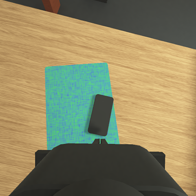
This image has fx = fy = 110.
**Question:** Estimate how far from the lens the phone at x=100, y=115 is. Use a full sentence.
**Answer:** The phone at x=100, y=115 is at a depth of 0.423 m.

**Question:** Estimate how far from the lens the point at x=131, y=55 is. Use a full sentence.
**Answer:** The point at x=131, y=55 is at a depth of 0.498 m.

**Question:** Estimate how far from the lens the point at x=166, y=91 is. Use a full sentence.
**Answer:** The point at x=166, y=91 is at a depth of 0.471 m.

**Question:** Estimate how far from the lens the point at x=85, y=18 is. Use a full sentence.
**Answer:** The point at x=85, y=18 is at a depth of 1.343 m.

**Question:** Estimate how far from the lens the point at x=156, y=109 is. Use a full sentence.
**Answer:** The point at x=156, y=109 is at a depth of 0.450 m.

